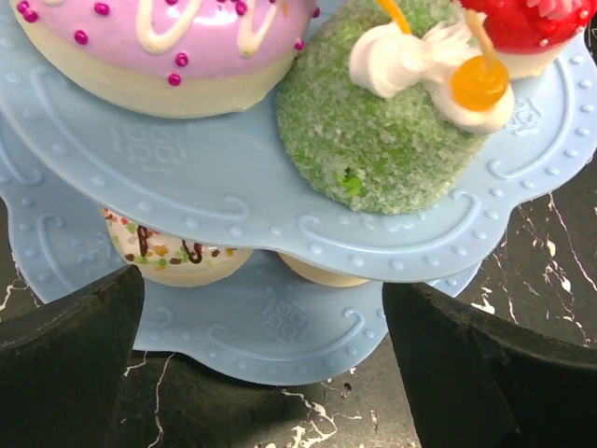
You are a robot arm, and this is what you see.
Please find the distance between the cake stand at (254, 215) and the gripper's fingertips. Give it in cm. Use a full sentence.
The gap between the jaw tips and the cake stand at (254, 215) is about 6.1 cm.
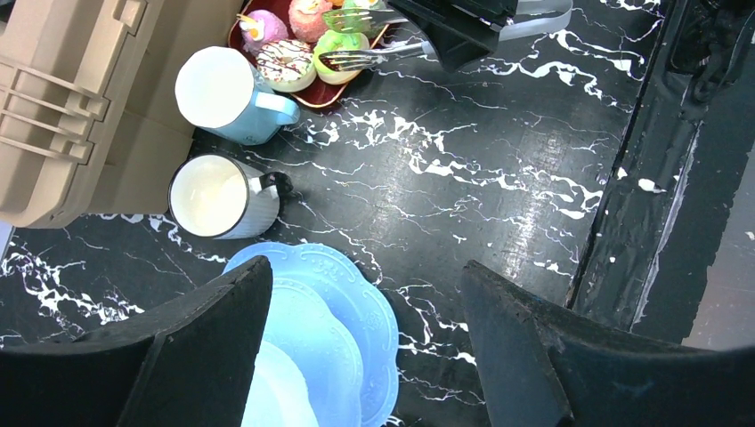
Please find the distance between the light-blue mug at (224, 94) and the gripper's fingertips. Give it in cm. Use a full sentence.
The gap between the jaw tips and the light-blue mug at (224, 94) is about 30.1 cm.
